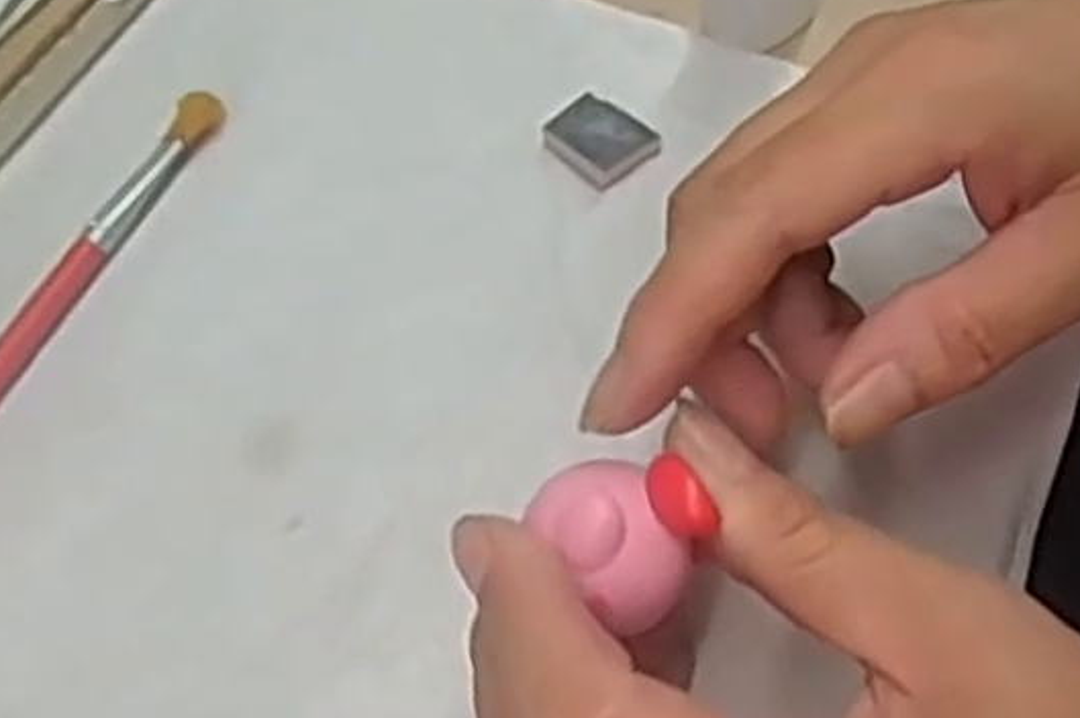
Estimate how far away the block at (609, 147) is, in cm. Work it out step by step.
Endpoints: (565, 106), (637, 169)
Physical size ≈ 2.4 cm
Size in pixels = sqrt((637 - 565)^2 + (169 - 106)^2) = 96 px
Focal length ≈ 1470 px
Distance from the camera = focal length * physical size / size in pixels = 1470 * 2.4 / 96 = 36.8 cm
